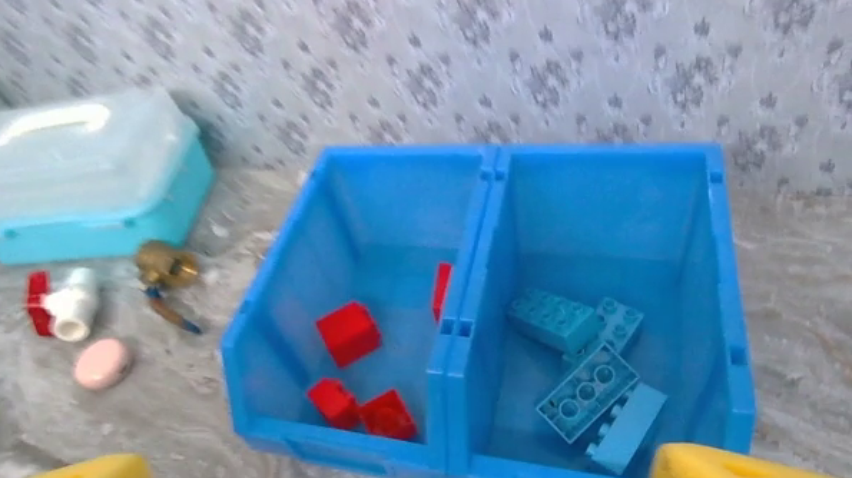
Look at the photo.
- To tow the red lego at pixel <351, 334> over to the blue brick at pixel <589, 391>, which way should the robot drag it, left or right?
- right
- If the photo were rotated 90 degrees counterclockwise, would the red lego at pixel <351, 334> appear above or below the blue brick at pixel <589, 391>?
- below
